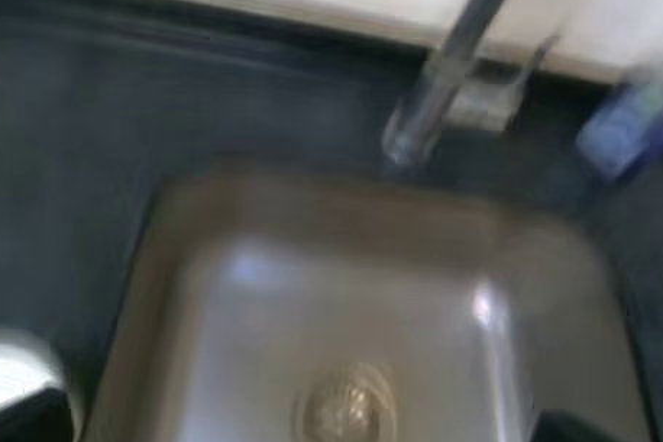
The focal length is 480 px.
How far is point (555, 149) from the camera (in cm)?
45.9
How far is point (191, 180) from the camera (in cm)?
40.0
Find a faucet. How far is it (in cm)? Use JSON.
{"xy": [416, 121], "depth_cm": 41.1}
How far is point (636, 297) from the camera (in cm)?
41.3
